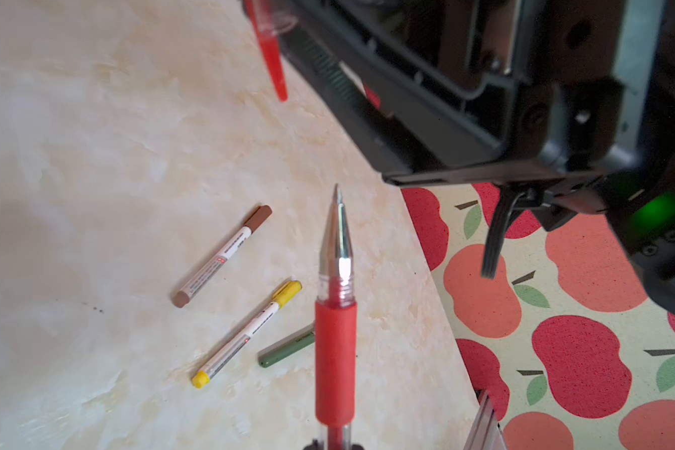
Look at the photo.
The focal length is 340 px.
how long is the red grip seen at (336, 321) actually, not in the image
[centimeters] 2.8
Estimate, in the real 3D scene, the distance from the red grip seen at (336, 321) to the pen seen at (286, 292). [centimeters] 25.9
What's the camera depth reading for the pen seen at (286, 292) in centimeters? 33.5
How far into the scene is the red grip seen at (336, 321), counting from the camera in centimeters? 8.0
